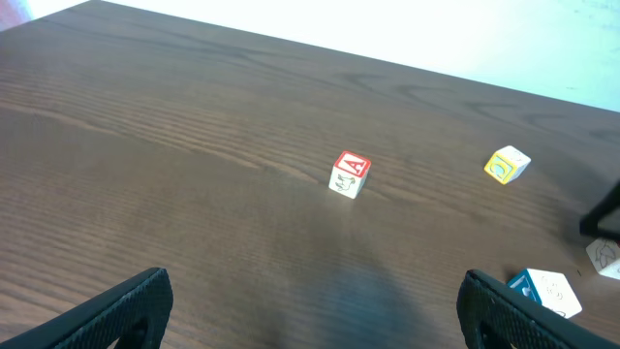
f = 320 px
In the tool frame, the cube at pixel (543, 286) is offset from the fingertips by 181 mm to the right, 111 mm down and 109 mm forward.
